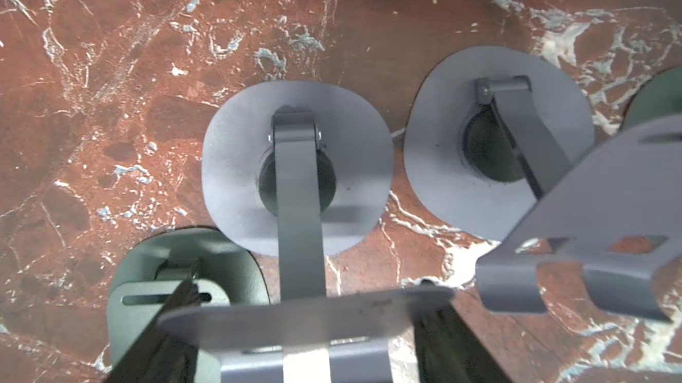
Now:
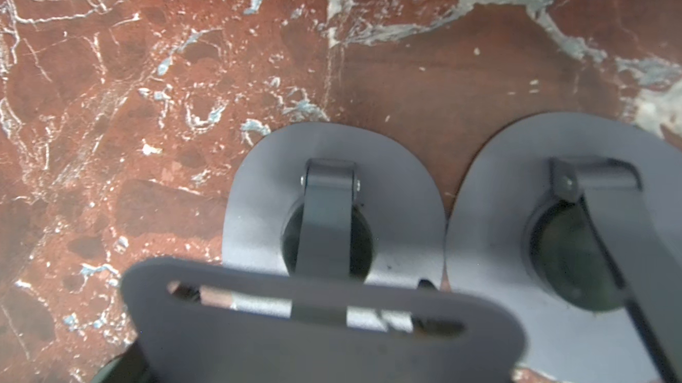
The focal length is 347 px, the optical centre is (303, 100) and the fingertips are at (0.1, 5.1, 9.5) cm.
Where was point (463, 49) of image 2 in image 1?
out of view
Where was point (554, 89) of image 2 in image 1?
[488, 30]
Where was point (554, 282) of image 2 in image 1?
[479, 164]
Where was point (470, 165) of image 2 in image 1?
[422, 83]
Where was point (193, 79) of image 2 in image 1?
[216, 16]
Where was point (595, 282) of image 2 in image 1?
[505, 161]
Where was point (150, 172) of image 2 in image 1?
[178, 89]
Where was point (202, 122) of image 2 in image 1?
[223, 50]
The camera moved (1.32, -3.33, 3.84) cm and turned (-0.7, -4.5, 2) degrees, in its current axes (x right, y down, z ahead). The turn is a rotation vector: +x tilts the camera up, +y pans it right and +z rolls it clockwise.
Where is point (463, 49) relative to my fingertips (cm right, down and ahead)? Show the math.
Same point in image 1: out of view, so can't triangulate
Depth by eye ≈ 12.6 cm
Right of the camera ≈ 5.8 cm
Down from the camera ≈ -1.7 cm
From the fingertips = (right, down, depth) − fingertips = (5.8, -1.7, 12.6) − (0.1, 5.1, 9.5) = (5.7, -6.8, 3.1) cm
Between the fingers? no
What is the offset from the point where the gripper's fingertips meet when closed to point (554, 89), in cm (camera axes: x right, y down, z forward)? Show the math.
Same point in image 1: (488, 30)
Lens distortion: small
With the camera's turn undone = (488, 30) rotated by (0.7, 4.5, -2) degrees = (522, 15)
Parallax in y = 15 − 89 = -74 px
Pixels from centre = 15 − 100 = -85 px
Depth = (focal length × move down − pixels from centre × move ahead) / parallax = (347 × (-3.33) − (-85) × 3.84) / (-74) = (-1155.51 − (-326.4)) / (-74) = -829.11 / (-74) = 11.2 cm
Right of the camera = (x − centre x) × depth / focal length = (554 − 303) × 11.2 / 347 = 8.1 cm
Down from the camera = (y − centre y) × depth / focal length = (89 − 100) × 11.2 / 347 = -0.4 cm
From the fingertips = (right, down, depth) − fingertips = (8.1, -0.4, 11.2) − (0.1, 5.1, 9.5) = (8.0, -5.5, 1.7) cm
Between the fingers? no
